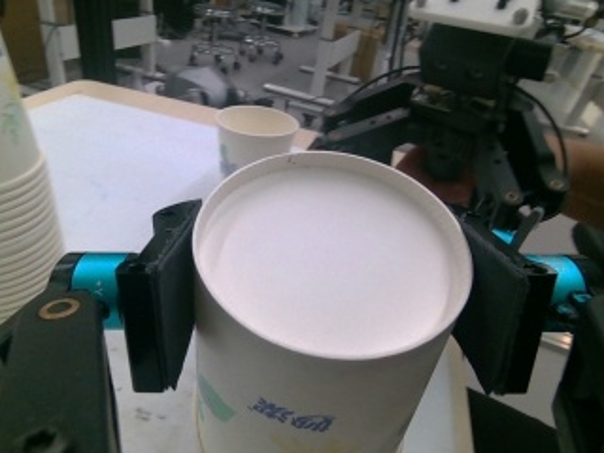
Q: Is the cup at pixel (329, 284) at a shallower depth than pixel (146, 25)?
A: yes
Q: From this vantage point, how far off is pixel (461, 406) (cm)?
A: It's about 25.0 centimetres away.
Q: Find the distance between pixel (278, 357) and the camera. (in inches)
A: It's roughly 2.5 inches from the lens.
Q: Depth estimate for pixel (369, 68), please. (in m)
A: Pixel (369, 68) sits about 3.217 metres away.
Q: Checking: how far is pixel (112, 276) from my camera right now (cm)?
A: About 7.6 centimetres from the camera.
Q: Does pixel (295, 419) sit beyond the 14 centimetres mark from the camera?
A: no
